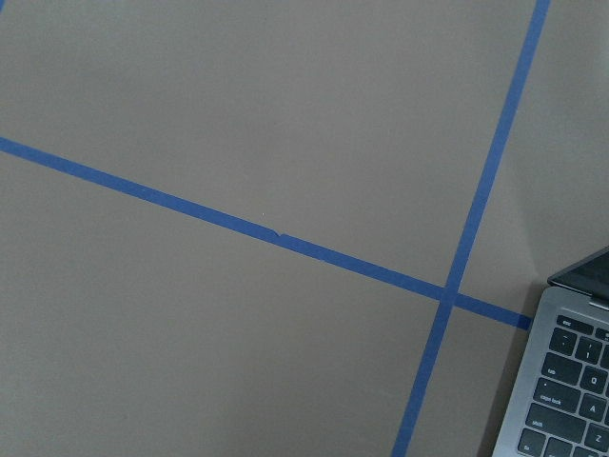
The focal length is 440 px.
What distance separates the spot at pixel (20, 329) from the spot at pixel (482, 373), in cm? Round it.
approx. 35 cm

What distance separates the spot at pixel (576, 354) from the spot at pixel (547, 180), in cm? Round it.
approx. 13 cm

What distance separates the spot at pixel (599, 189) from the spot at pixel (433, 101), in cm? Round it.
approx. 14 cm

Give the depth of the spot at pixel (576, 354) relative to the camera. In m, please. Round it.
approx. 0.32 m

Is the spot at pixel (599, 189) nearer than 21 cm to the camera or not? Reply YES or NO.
NO

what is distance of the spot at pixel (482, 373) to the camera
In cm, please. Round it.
approx. 32 cm

